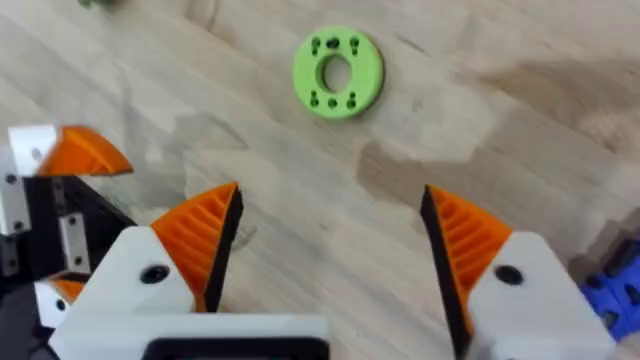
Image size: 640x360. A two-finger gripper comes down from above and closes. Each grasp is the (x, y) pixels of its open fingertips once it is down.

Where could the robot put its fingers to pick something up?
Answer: [[340, 71], [352, 19]]

